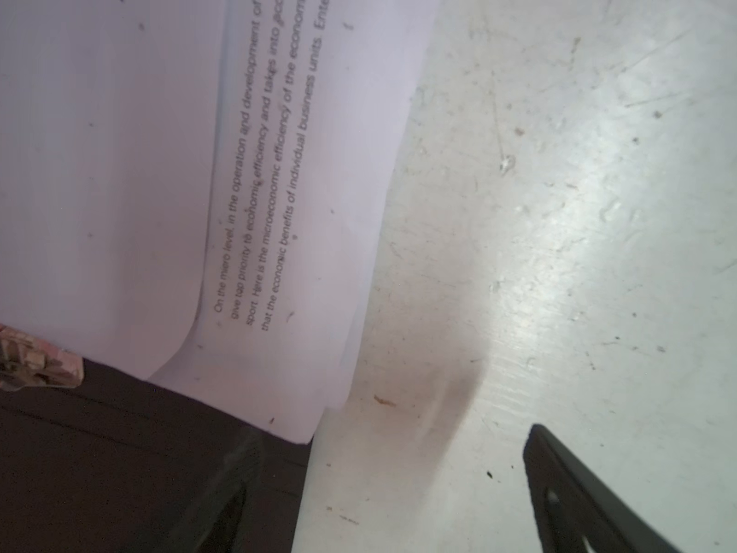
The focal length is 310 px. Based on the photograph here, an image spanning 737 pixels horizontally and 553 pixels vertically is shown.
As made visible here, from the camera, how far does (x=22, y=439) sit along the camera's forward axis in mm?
165

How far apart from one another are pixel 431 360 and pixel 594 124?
90 millimetres

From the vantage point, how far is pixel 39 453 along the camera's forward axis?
0.546ft

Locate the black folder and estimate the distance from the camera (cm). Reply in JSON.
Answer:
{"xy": [86, 455], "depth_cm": 16.2}

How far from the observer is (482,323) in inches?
4.36

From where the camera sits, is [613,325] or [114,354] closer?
[613,325]

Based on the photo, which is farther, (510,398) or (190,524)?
(510,398)

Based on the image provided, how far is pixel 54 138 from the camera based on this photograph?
0.365 feet

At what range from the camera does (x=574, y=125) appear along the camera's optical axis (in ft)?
0.29

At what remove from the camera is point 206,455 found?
0.15m

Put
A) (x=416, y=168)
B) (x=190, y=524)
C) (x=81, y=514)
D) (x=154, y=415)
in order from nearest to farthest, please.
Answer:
(x=190, y=524) → (x=416, y=168) → (x=154, y=415) → (x=81, y=514)

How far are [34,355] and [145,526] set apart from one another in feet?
0.43

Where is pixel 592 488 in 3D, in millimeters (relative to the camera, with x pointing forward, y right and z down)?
(66, 50, 44)

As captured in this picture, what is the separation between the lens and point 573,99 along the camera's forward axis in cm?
8.5

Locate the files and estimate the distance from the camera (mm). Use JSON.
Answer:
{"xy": [298, 378], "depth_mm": 129}

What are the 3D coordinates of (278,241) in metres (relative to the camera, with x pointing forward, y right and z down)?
(0.111, -0.031, -0.012)

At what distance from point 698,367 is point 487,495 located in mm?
95

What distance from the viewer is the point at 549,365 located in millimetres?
112

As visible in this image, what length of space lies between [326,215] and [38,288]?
124 mm
